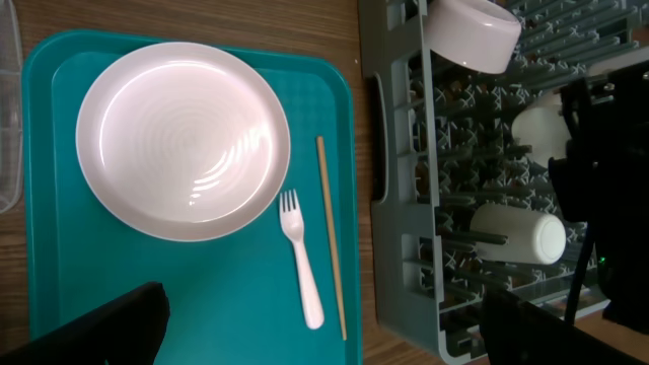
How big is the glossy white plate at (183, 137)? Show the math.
Physical size: about 18.3 cm
Edges: (183, 43), (183, 240)
Size in the image = 240 - 43 = 197 px
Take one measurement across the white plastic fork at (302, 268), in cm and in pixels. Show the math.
Physical size: about 15.8 cm
Edges: (285, 191), (316, 329)
Size in the image = sqrt((316 - 285)^2 + (329 - 191)^2) = 141 px
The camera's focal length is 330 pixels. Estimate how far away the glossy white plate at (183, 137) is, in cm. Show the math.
Distance from the camera = focal length * physical size / size in the image = 330 * 18.3 / 197 = 30.7 cm
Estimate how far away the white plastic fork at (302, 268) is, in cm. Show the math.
Distance from the camera = focal length * physical size / size in the image = 330 * 15.8 / 141 = 37.0 cm
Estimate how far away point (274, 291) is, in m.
0.356
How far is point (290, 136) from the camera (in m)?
0.365
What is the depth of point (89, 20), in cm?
29.4
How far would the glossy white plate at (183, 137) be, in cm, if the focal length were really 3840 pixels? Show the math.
Distance from the camera = focal length * physical size / size in the image = 3840 * 18.3 / 197 = 356.7 cm
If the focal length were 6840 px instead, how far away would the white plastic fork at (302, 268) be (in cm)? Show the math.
Distance from the camera = focal length * physical size / size in the image = 6840 * 15.8 / 141 = 766.5 cm
